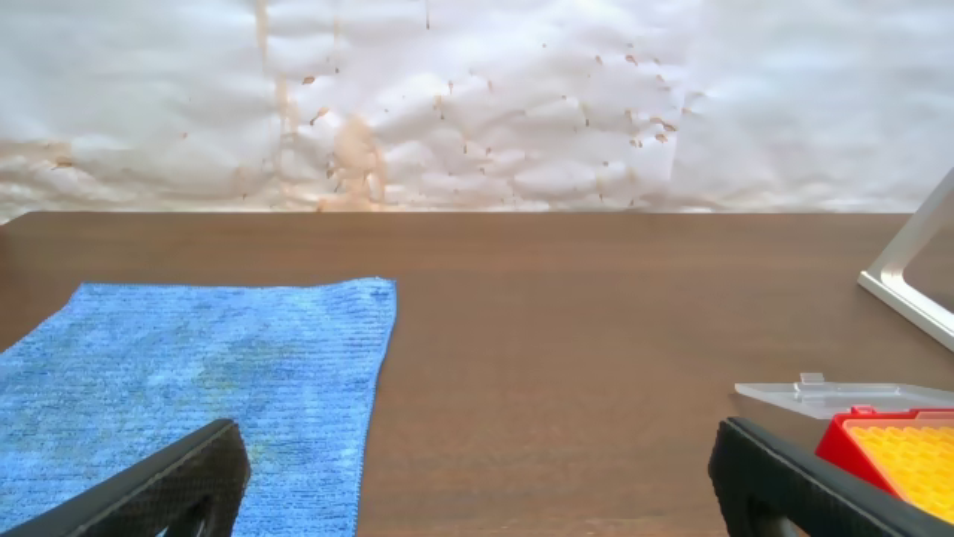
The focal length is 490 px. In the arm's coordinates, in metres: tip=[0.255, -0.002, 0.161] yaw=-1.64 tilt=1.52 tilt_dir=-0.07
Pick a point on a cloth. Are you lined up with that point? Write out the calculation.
Cloth: pixel (178, 379)
Going straight down, the gripper lands: below the image
Error right in the image ≈ -0.217 m
Error up in the image ≈ 0.184 m
Image right, in the arm's axes = (cos(yaw), sin(yaw)) = (cos(-1.64), sin(-1.64)) = (-0.069, -0.998)
Image up, in the arm's axes = (-sin(yaw), cos(yaw)) = (0.998, -0.069)
Move = error right × image right + error up × image up = -0.217 × (-0.069, -0.998) + 0.184 × (0.998, -0.069) = (0.199, 0.204) m
New position = tip + move = (0.255, -0.002) + (0.199, 0.204) = (0.454, 0.202) m
Length of the move = √(0.199² + 0.204²) = 0.285 m
Lined up (within 0.02 m)? 0.285 ≥ 0.02, so no
